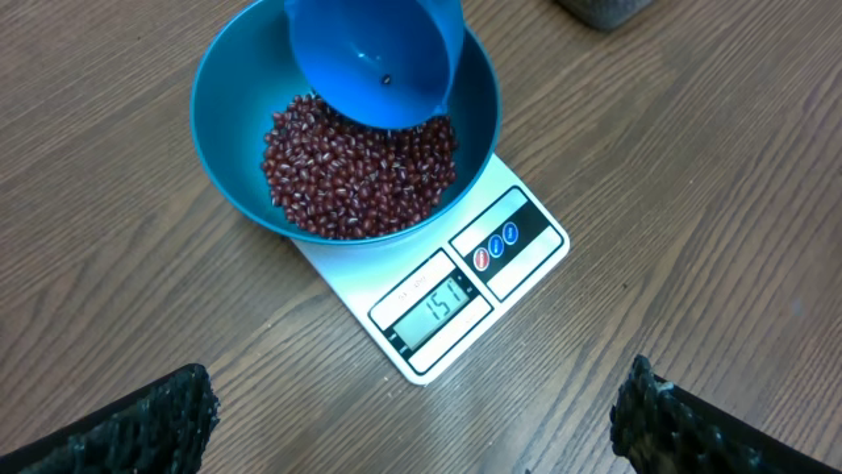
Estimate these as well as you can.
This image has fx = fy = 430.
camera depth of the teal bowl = 0.265 m
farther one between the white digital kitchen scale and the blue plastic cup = The white digital kitchen scale
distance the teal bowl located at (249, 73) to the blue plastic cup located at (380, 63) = 0.089 m
